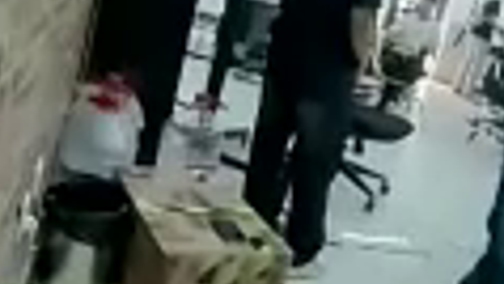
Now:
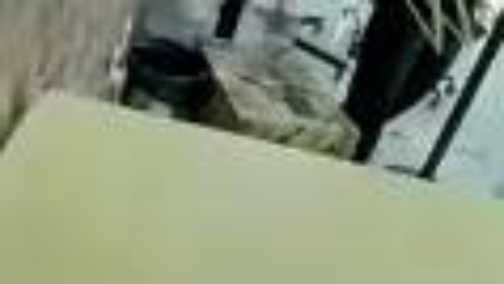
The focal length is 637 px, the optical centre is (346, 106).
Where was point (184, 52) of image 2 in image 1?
[103, 186]
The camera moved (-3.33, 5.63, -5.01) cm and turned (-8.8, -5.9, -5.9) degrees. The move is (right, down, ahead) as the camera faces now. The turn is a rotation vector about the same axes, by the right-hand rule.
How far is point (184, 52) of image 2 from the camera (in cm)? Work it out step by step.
Match in image 1: (103, 186)
Lens distortion: too large to triangulate
Depth ≈ 208.5 cm
